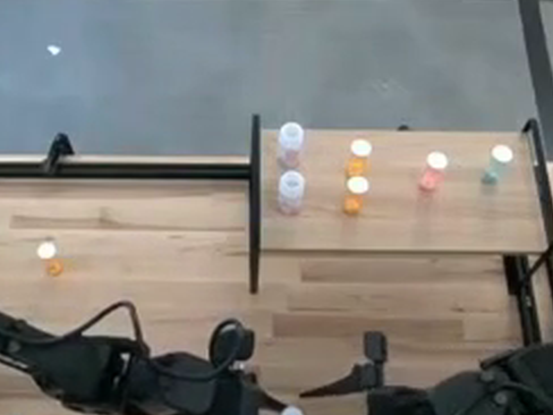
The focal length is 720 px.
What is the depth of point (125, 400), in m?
0.73
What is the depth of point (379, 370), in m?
0.80
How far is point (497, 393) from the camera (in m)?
0.67
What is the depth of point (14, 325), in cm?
71.0
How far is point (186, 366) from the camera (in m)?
0.71
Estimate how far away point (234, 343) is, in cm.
82.6
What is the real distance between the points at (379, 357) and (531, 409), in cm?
15.9
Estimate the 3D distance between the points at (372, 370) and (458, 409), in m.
0.12
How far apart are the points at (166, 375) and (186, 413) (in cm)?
9.8
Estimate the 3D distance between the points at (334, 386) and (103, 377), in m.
0.25
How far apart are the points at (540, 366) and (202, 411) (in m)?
0.35
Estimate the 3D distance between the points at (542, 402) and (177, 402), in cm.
36.6
